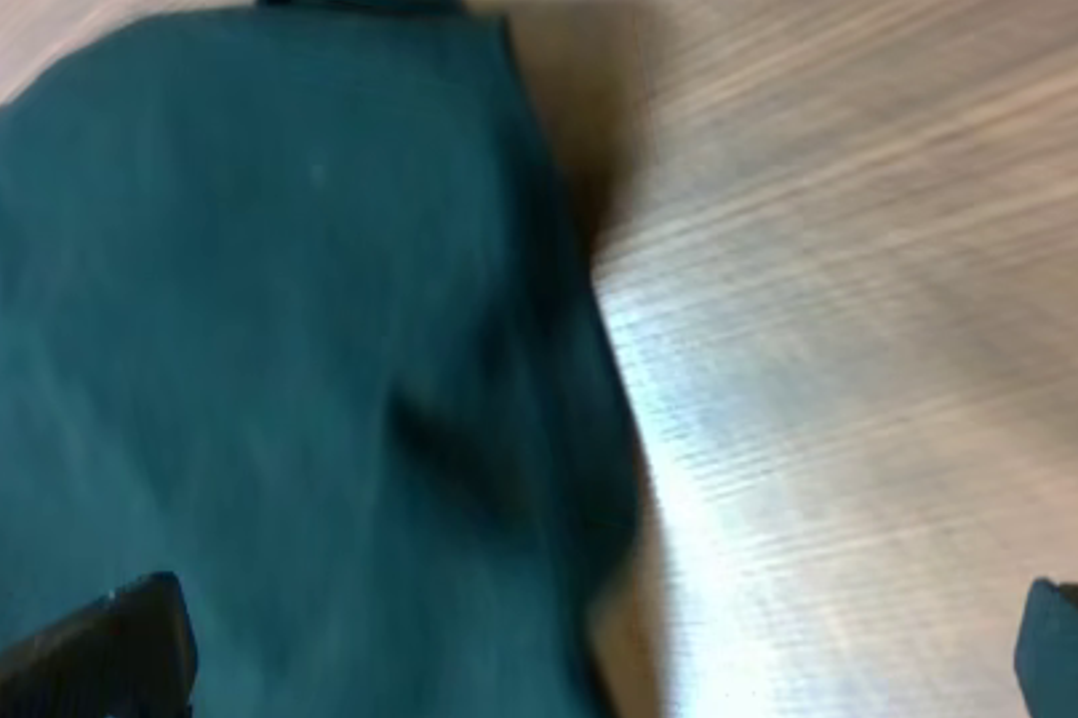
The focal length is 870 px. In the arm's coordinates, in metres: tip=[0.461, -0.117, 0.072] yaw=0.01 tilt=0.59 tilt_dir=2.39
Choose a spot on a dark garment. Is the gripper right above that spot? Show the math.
Dark garment: at (201, 345)
Where the gripper would land: (810, 471)
Error right in the picture ≈ -0.178 m
Error up in the picture ≈ 0.017 m
Picture right, in the arm's axes = (cos(yaw), sin(yaw)) = (cos(0.01), sin(0.01)) = (1.000, 0.010)
Picture up, in the arm's axes = (-sin(yaw), cos(yaw)) = (-0.010, 1.000)
Move = error right · picture right + error up · picture up = -0.178 · (1.000, 0.010) + 0.017 · (-0.010, 1.000) = (-0.178, 0.015) m
Target = tip + move = (0.461, -0.117) + (-0.178, 0.015) = (0.283, -0.102) m
Distance to move = √((-0.178)² + 0.015²) = 0.179 m
Lined up (within 0.02 m)? 0.179 ≥ 0.02, so no
